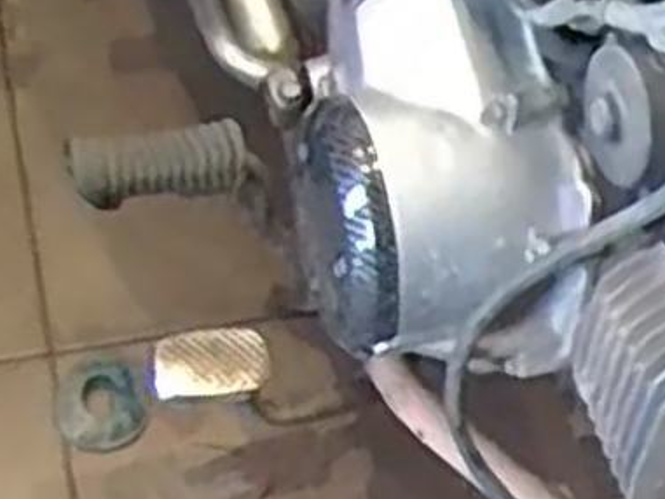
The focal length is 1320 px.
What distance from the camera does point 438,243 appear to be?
0.579 metres

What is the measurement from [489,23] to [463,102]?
0.122 feet

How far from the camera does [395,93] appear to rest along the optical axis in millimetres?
627

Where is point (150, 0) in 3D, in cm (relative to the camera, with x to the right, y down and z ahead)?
(-16.4, -22.5, 119.7)

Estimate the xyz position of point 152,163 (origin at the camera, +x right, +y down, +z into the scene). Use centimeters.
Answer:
(-8.9, -4.3, 65.5)

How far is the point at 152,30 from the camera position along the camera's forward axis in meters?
1.199

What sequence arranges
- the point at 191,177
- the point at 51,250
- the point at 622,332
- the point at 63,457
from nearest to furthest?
the point at 622,332 → the point at 191,177 → the point at 63,457 → the point at 51,250

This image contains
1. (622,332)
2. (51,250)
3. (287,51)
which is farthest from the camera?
(51,250)

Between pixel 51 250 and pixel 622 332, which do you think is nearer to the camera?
pixel 622 332

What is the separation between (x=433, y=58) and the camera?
618mm

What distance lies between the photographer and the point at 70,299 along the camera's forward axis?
1021 mm

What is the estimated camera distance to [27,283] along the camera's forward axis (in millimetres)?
1029

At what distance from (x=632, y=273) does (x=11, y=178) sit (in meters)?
0.640

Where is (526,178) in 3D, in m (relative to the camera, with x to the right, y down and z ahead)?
(0.086, -0.031, 0.593)

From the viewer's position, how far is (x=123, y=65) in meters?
1.196

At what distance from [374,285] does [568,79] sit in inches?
5.01

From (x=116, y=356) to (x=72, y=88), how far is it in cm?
26.9

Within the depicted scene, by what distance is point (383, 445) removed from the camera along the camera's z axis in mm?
913

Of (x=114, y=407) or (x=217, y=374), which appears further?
(x=114, y=407)

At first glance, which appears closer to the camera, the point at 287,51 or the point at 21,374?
the point at 287,51

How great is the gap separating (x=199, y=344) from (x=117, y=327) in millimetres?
377

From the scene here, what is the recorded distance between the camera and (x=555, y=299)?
613 mm

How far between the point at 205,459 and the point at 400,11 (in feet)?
1.347
